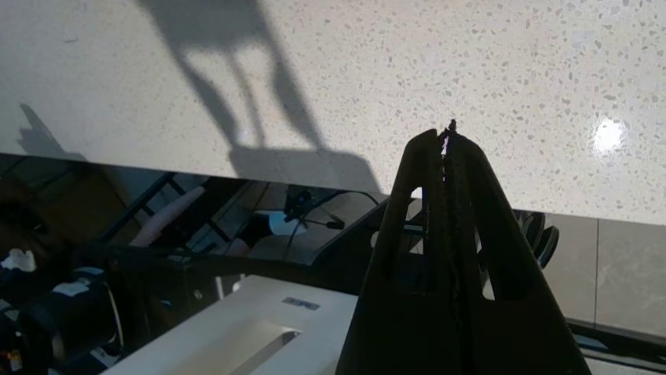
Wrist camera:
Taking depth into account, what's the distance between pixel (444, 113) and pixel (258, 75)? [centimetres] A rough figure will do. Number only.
16
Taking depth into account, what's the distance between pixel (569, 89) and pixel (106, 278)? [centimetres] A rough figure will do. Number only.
65
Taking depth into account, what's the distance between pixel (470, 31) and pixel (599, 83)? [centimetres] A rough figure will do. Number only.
8
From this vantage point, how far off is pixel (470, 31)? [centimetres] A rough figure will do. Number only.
28
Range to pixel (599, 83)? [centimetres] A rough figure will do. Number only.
26
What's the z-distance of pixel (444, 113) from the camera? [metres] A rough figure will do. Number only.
0.33
